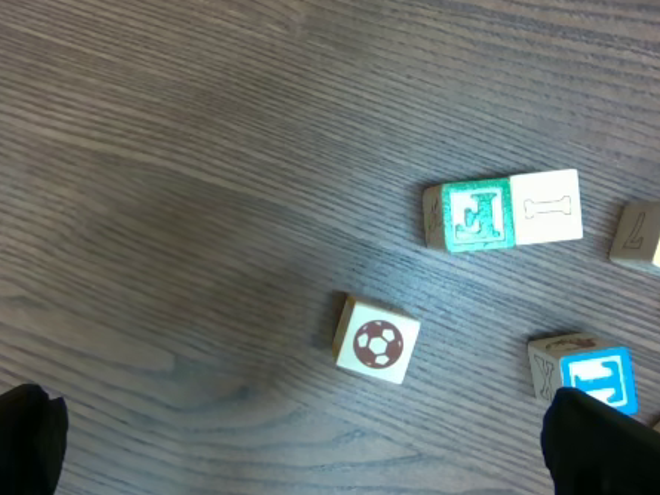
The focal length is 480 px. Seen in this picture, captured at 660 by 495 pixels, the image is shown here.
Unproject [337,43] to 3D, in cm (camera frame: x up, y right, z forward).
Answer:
(10.1, 0.3, 24.0)

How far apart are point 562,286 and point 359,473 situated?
139 millimetres

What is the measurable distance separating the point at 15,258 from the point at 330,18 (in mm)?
199

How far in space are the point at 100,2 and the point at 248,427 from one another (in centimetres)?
22.7

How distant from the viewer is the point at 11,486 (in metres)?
0.082

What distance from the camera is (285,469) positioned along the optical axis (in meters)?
0.243

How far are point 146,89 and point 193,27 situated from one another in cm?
3.9

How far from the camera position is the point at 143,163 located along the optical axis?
0.233 metres

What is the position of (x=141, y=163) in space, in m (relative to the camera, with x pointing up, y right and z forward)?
(0.042, -0.094, 0.233)

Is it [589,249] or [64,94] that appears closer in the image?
[64,94]

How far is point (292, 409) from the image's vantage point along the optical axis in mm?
242

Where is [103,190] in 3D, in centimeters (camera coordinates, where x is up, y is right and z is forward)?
(2.9, -11.4, 23.2)

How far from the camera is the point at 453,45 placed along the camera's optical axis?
0.802 feet

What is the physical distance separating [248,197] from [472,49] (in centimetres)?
13.4

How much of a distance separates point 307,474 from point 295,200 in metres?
0.139

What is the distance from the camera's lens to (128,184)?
0.764 feet

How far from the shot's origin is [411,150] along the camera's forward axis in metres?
0.244

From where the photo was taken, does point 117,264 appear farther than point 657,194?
No

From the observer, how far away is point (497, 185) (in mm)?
216

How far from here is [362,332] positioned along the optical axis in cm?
21.3
